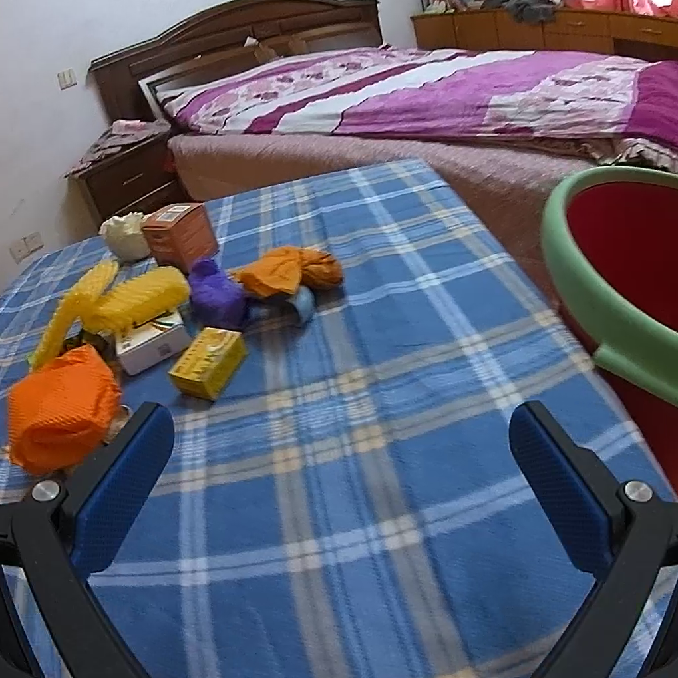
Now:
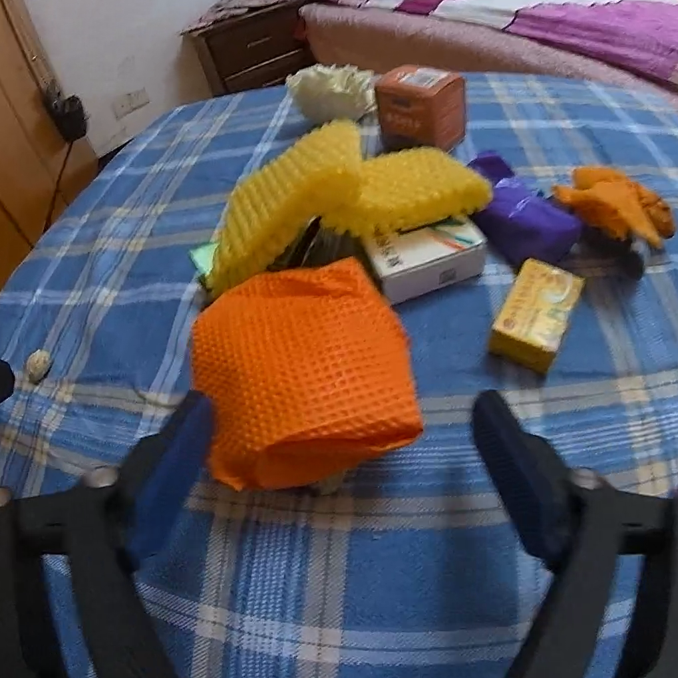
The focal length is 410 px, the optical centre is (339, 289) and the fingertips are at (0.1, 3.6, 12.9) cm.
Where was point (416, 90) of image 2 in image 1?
[163, 225]
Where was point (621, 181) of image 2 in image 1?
[289, 253]
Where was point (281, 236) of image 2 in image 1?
[58, 338]
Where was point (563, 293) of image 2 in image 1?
[220, 344]
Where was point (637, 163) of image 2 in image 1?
[354, 230]
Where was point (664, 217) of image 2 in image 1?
[326, 269]
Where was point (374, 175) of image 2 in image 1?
[122, 293]
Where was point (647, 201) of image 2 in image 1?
[308, 262]
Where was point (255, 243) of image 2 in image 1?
[47, 344]
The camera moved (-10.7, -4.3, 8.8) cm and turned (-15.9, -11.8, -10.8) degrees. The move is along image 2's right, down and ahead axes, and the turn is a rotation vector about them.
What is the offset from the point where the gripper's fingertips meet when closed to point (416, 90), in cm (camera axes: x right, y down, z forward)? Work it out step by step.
Match in image 1: (163, 225)
Lens distortion: too large to triangulate
Depth ~ 22.0 cm
Right of the camera ~ 4.6 cm
Down from the camera ~ -11.8 cm
Offset = (right, down, depth) - fingertips = (4.6, -11.8, 22.0) - (0.1, 3.6, 12.9) = (4.5, -15.4, 9.1) cm
Between the fingers? no
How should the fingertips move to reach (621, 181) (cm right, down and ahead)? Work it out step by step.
Match in image 1: (289, 253)
Lens distortion: too large to triangulate
Depth ~ 16.2 cm
Right of the camera ~ 13.9 cm
Down from the camera ~ -5.3 cm
Offset = (right, down, depth) - fingertips = (13.9, -5.3, 16.2) - (0.1, 3.6, 12.9) = (13.8, -8.9, 3.3) cm
Between the fingers? no
